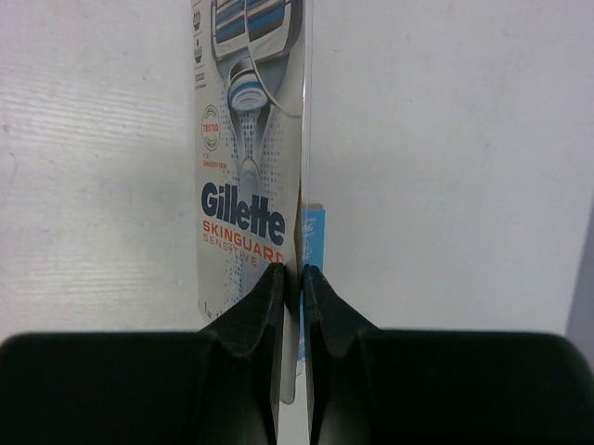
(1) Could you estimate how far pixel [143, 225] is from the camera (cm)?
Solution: 25.7 centimetres.
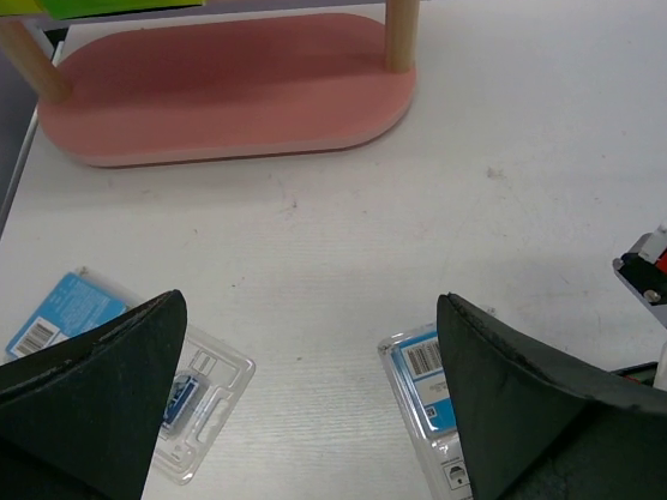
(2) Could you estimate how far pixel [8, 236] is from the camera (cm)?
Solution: 45.1 centimetres.
